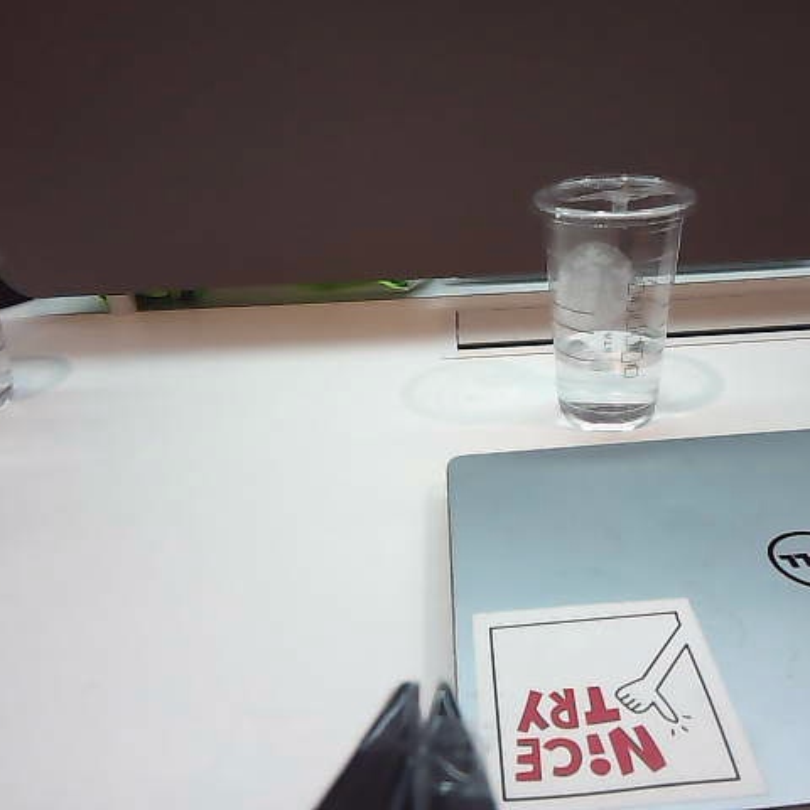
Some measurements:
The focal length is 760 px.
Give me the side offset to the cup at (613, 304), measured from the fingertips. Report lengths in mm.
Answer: Right: 72 millimetres
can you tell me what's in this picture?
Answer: a closed laptop with a sticker on it and a clear plastic cup with some liquid in it sit on a pale table, with dark gripper tips poking in at the bottom.
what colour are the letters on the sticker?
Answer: red
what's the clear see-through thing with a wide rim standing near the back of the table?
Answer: a plastic cup
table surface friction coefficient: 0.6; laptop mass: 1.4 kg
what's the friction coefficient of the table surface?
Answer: 0.6
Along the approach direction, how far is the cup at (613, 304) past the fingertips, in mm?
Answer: 357 millimetres
